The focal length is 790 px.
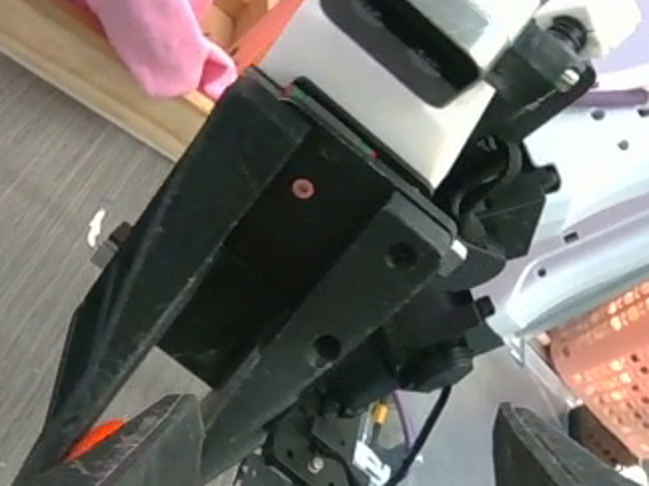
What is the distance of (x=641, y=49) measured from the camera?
726 millimetres

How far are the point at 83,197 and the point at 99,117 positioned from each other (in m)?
0.075

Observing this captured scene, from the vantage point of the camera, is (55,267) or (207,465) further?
(55,267)

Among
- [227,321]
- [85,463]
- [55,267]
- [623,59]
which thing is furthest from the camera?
[623,59]

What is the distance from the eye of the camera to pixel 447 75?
194 mm

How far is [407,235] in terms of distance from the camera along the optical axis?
0.664 ft

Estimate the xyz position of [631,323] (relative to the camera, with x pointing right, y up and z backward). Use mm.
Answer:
(349, -91, -872)

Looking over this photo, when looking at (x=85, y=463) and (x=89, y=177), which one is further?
(x=89, y=177)

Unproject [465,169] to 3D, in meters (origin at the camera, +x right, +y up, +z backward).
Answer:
(0.057, 0.029, -0.317)

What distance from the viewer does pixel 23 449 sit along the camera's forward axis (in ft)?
1.228

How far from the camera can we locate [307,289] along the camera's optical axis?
21.2cm

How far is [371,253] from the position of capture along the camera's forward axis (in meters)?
0.204

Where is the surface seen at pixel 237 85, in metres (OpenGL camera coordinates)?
(-0.021, 0.038, -0.198)

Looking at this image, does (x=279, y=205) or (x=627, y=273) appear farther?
(x=627, y=273)

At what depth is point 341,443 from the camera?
544 millimetres

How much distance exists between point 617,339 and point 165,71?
0.617m

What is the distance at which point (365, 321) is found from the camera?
20.8cm

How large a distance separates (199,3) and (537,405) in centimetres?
53.9

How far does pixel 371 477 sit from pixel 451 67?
0.435 meters

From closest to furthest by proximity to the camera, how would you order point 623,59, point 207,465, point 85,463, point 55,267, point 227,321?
point 85,463 < point 207,465 < point 227,321 < point 55,267 < point 623,59

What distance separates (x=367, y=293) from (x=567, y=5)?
85 millimetres

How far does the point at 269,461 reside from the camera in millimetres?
490
